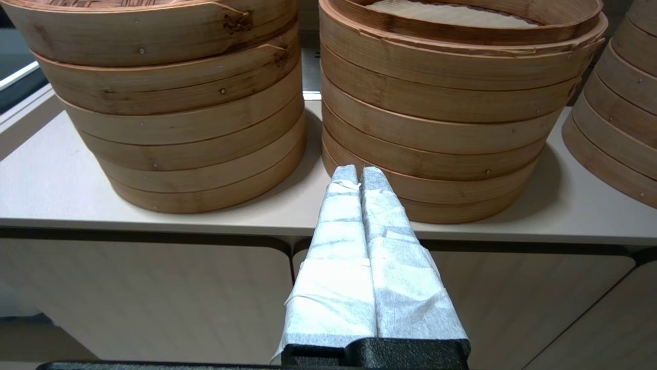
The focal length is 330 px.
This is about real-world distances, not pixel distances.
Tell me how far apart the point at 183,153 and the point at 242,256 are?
13.7 cm

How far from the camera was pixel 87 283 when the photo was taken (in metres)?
0.454

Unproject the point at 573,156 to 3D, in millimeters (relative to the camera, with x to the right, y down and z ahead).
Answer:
(315, -43, 430)

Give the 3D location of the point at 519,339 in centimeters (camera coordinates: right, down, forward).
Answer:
(28.9, 22.8, 50.7)

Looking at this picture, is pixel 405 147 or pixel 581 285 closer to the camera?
pixel 405 147

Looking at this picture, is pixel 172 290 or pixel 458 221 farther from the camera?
pixel 172 290

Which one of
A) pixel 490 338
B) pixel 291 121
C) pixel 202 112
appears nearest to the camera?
pixel 202 112

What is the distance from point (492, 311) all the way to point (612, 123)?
27.2 cm

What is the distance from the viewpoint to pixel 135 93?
10.47 inches

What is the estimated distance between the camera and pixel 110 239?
38.9 cm

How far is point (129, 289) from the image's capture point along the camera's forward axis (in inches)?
17.96

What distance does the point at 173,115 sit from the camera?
0.933ft

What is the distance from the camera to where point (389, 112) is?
0.284m

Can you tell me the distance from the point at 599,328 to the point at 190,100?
59.9 cm

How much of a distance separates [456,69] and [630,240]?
28.4 cm

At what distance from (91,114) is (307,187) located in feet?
0.715

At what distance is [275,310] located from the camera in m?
0.472

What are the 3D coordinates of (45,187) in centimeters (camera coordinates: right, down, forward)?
(-34.8, -0.3, 40.5)

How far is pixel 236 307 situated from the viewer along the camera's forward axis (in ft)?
1.544

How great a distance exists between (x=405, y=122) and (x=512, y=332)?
397mm

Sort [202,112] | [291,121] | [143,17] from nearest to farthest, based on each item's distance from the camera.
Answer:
[143,17]
[202,112]
[291,121]

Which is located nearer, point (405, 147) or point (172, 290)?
point (405, 147)

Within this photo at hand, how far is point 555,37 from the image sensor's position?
0.245 meters
